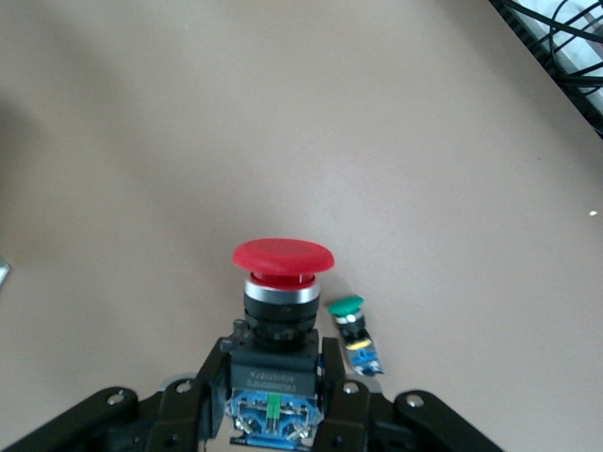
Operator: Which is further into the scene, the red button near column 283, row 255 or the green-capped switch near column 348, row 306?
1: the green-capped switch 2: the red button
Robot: 1
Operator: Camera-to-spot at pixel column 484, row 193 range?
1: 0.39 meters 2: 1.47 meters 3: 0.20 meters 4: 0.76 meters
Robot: 1
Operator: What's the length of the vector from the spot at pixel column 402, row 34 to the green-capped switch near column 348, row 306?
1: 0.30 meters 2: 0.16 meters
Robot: 1
